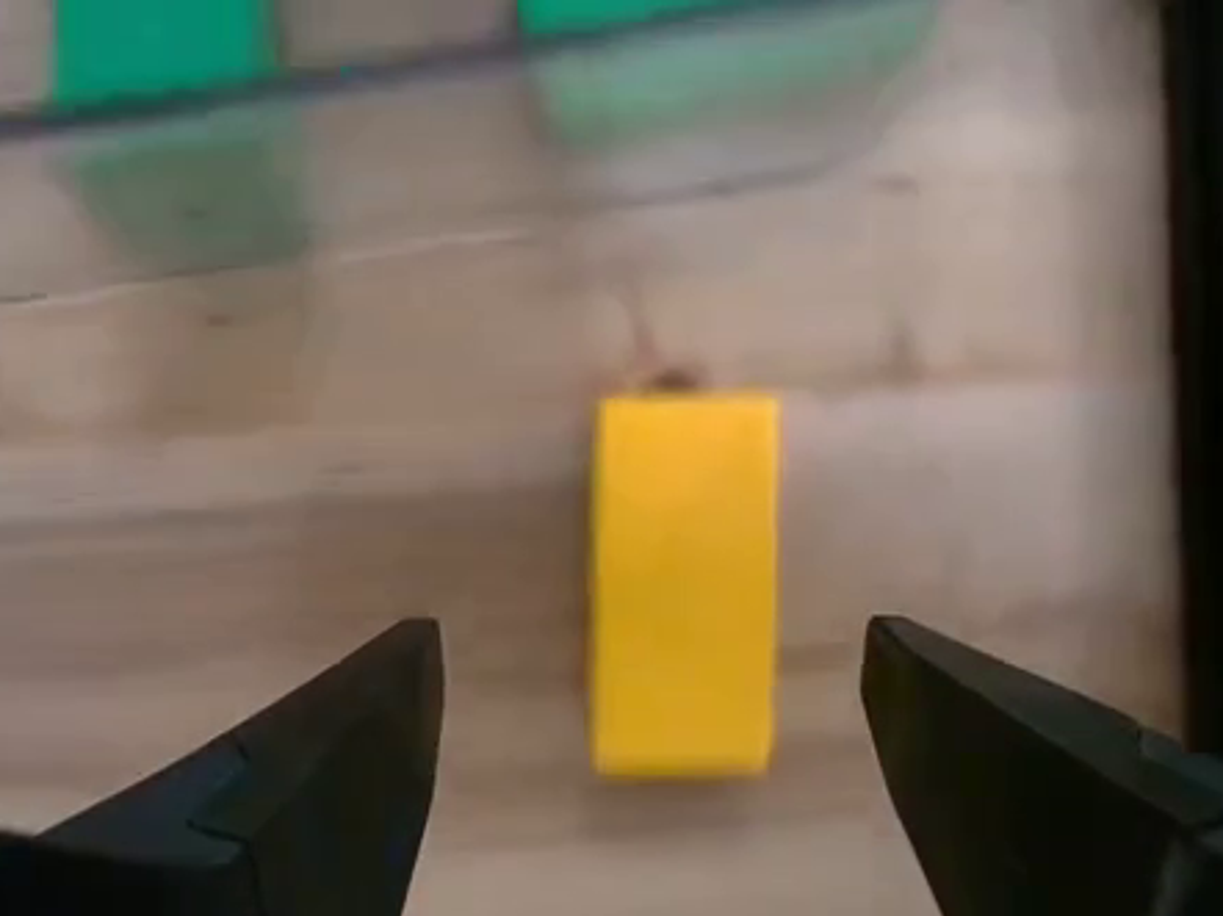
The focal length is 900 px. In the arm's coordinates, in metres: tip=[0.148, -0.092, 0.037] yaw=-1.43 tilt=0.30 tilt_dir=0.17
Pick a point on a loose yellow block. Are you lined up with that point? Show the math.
Loose yellow block: pixel (687, 579)
Spot straight below the gripper: (649, 605)
Offset right in the picture: about 0.007 m
Offset up in the picture: about 0.004 m
Picture right, in the arm's axes = (cos(yaw), sin(yaw)) = (cos(-1.43), sin(-1.43)) = (0.140, -0.990)
Picture up, in the arm's axes = (-sin(yaw), cos(yaw)) = (0.990, 0.140)
Move = offset right * picture right + offset up * picture up = 0.007 * (0.140, -0.990) + 0.004 * (0.990, 0.140) = (0.005, -0.006) m
Goal = tip + move = (0.148, -0.092) + (0.005, -0.006) = (0.153, -0.098) m
Length of the move = sqrt(0.005^2 + (-0.006)^2) = 0.008 m
Lined up (within 0.02 m)? 0.008 < 0.02, so yes
